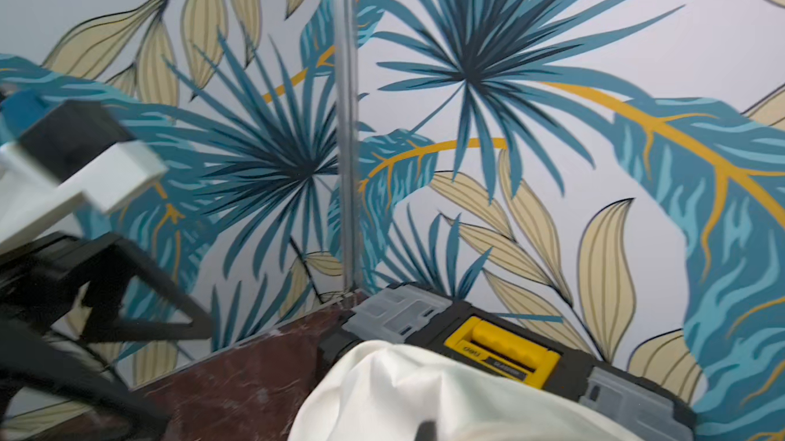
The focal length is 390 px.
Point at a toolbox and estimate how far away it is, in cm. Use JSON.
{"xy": [408, 315], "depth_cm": 50.9}
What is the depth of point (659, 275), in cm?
49.5
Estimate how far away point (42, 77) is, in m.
0.50
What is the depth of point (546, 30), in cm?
53.6
